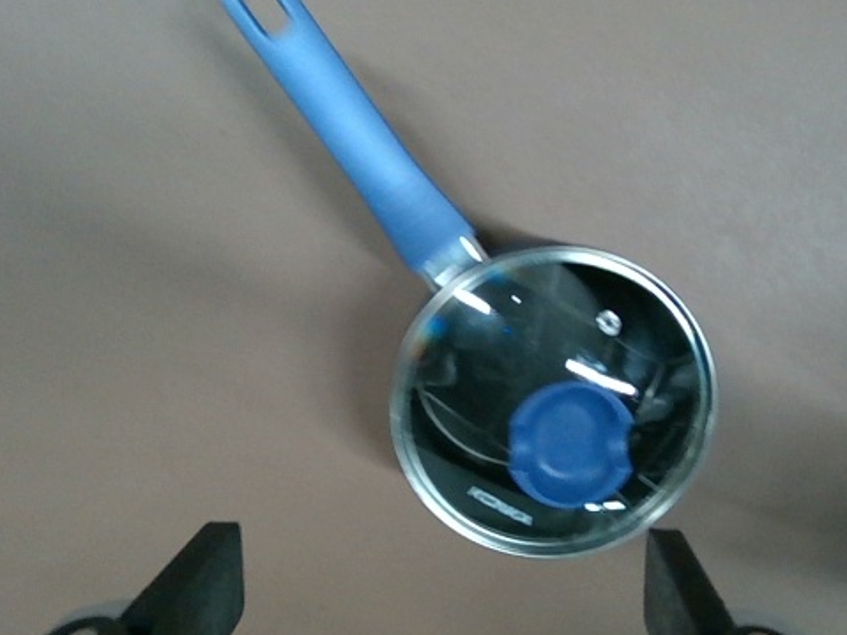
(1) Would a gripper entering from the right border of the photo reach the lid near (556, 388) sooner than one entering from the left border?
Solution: yes
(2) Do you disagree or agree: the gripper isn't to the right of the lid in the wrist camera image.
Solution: agree
